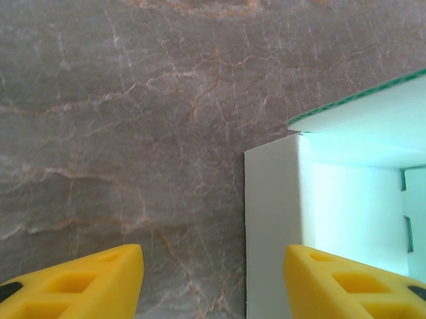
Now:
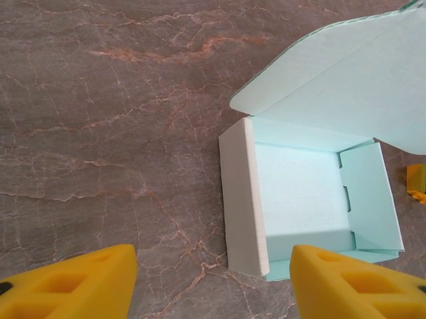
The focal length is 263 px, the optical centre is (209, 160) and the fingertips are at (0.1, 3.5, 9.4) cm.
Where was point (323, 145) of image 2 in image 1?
[384, 161]
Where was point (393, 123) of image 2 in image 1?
out of view
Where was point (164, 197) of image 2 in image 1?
[172, 230]
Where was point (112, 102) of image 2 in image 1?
[102, 70]
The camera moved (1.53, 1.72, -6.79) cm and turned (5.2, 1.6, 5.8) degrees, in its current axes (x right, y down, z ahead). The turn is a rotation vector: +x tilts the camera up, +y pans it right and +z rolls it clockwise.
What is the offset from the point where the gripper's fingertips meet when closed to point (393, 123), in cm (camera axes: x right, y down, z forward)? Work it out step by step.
Match in image 1: out of view, so can't triangulate
Depth ≈ 20.2 cm
Right of the camera ≈ 14.3 cm
Down from the camera ≈ -2.8 cm
From the fingertips = (right, down, depth) - fingertips = (14.3, -2.8, 20.2) - (0.1, 3.5, 9.4) = (14.2, -6.3, 10.8) cm
Would the fingertips close on that exact spot? no
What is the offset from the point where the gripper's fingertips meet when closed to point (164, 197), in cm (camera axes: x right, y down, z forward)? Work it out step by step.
Match in image 1: (172, 230)
Lens distortion: small
Corrected for the turn = (172, 230) rotated by (-5.2, -1.6, -5.8) degrees = (172, 260)
Disparity in y = 260 - 197 = 63 px
Pixels from centre = 260 - 160 = 100 px
Depth = (focal length × move down - pixels from centre × move ahead) / disparity = (263 × 1.72 - 100 × (-6.79)) / 63 = (452.36 - (-679)) / 63 = 1131.36 / 63 = 18.0 cm
Right of the camera = (x - centre x) × depth / focal length = (164 - 209) × 18.0 / 263 = -3.1 cm
Down from the camera = (y - centre y) × depth / focal length = (197 - 160) × 18.0 / 263 = 2.5 cm
From the fingertips = (right, down, depth) - fingertips = (-3.1, 2.5, 18.0) - (0.1, 3.5, 9.4) = (-3.2, -1.0, 8.6) cm
Would the fingertips close on that exact spot? no
